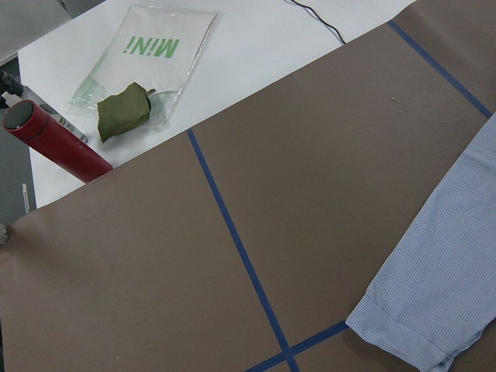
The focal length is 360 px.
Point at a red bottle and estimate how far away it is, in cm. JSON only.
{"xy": [46, 143], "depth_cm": 62.4}
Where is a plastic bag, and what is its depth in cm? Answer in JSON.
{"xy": [148, 57], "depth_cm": 91.0}
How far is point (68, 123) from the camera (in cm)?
79.3
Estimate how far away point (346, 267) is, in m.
0.474
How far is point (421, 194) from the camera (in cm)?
48.9
